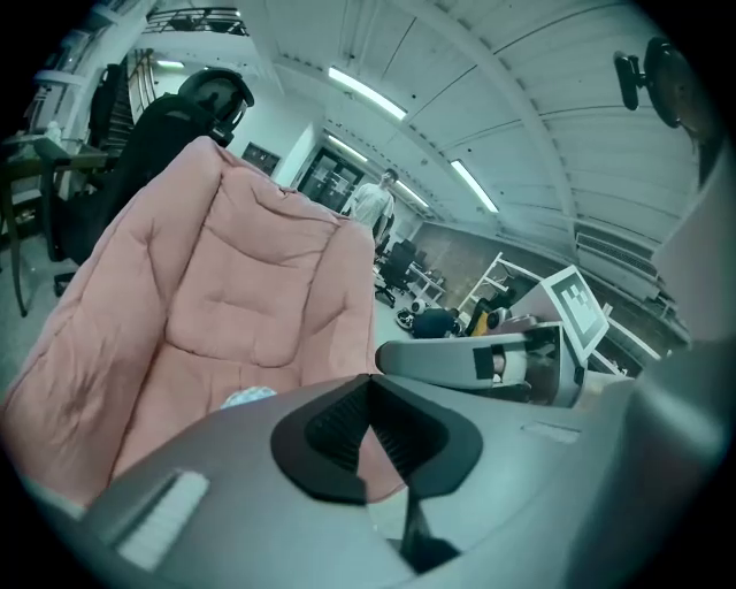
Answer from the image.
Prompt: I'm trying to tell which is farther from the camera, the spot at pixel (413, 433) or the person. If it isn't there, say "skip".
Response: the person

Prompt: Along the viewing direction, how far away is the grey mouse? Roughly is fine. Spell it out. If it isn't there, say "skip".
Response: skip

